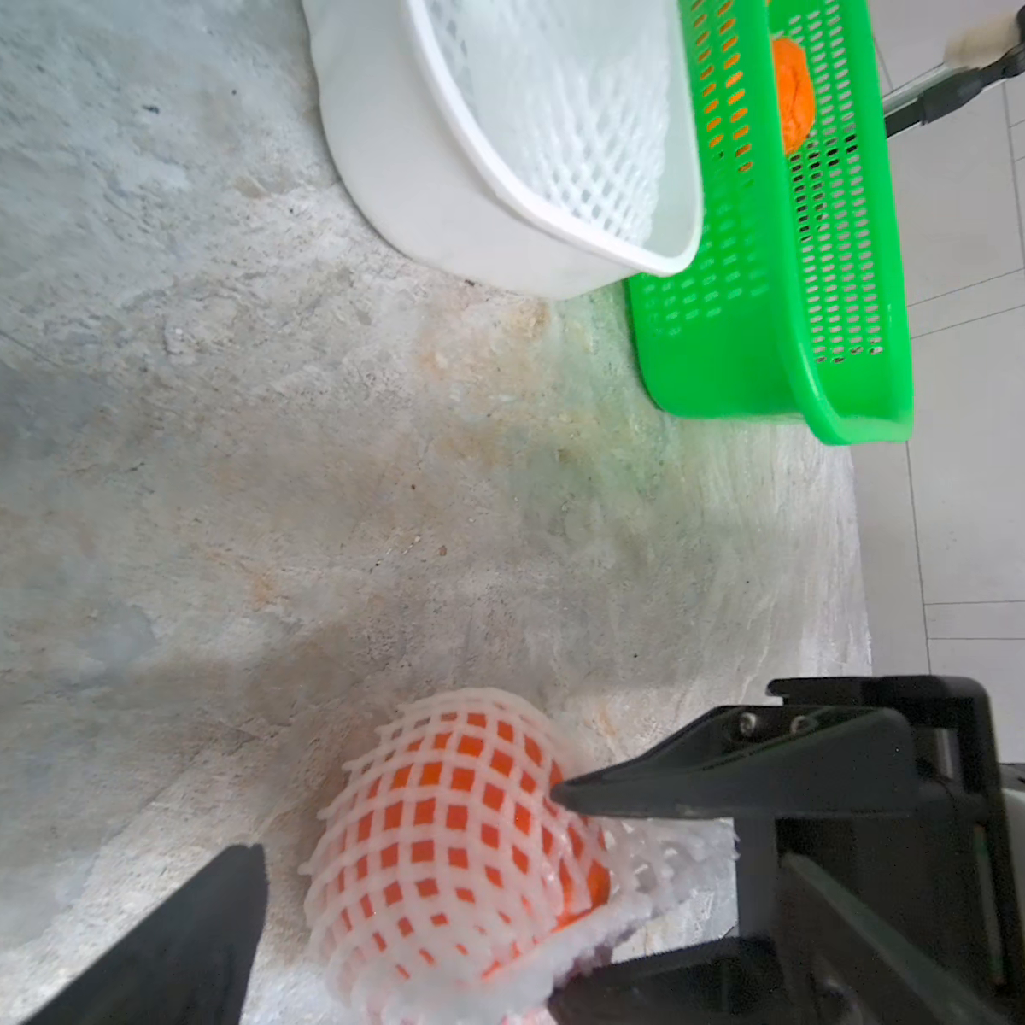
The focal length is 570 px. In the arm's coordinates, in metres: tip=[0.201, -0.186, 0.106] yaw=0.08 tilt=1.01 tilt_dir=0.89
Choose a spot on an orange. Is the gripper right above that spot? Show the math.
Orange: pixel (587, 888)
Where the gripper would land: (276, 781)
Error right in the image: about 0.047 m
Error up in the image: about -0.021 m
Image right, in the arm's axes = (cos(yaw), sin(yaw)) = (cos(0.08), sin(0.08)) = (0.997, 0.080)
Image up, in the arm's axes = (-sin(yaw), cos(yaw)) = (-0.080, 0.997)
Move = error right * image right + error up * image up = 0.047 * (0.997, 0.080) + (-0.021) * (-0.080, 0.997) = (0.049, -0.017) m
New position = tip + move = (0.201, -0.186) + (0.049, -0.017) = (0.250, -0.203) m
Distance to move = sqrt(0.049^2 + (-0.017)^2) = 0.052 m
Lined up (within 0.02 m)? 0.052 >= 0.02, so no
